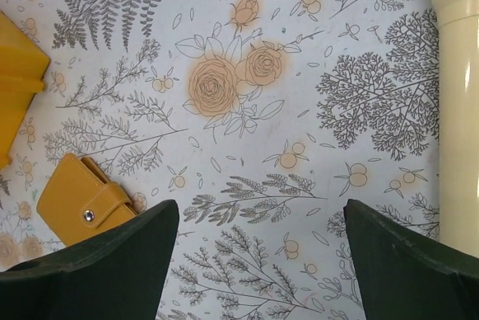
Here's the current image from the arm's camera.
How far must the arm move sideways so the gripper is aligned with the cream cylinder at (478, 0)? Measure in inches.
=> right 3.9
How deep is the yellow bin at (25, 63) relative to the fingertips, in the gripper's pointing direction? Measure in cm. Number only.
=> 15.6
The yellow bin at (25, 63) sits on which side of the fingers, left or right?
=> left
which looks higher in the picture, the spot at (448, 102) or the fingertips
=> the spot at (448, 102)
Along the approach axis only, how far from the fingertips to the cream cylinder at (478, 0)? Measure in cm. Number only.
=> 7.0
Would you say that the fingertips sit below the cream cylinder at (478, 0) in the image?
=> yes
